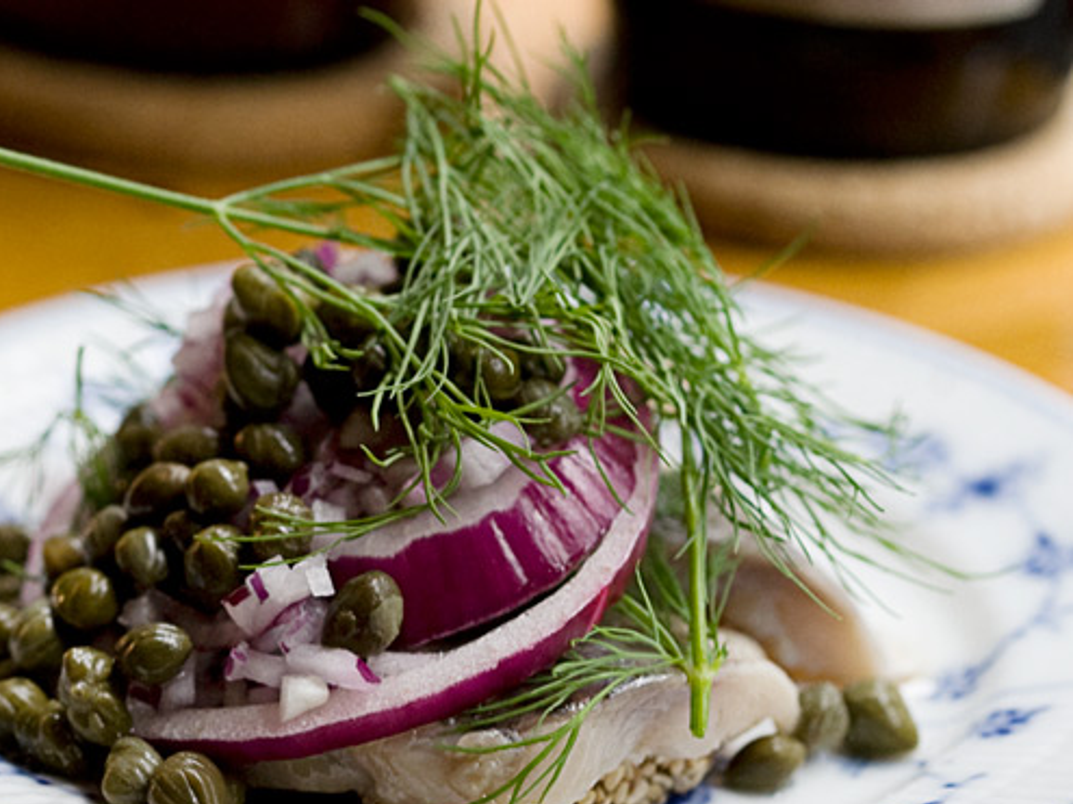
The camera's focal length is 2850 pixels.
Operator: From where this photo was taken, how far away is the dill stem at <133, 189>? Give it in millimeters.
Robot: 344
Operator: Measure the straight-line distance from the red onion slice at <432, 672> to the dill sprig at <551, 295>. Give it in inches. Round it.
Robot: 2
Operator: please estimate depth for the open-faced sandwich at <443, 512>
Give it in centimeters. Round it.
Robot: 34
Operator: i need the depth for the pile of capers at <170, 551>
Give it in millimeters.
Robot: 348
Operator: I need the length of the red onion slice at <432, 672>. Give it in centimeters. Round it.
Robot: 6
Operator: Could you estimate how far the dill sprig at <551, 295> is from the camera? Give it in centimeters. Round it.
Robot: 35
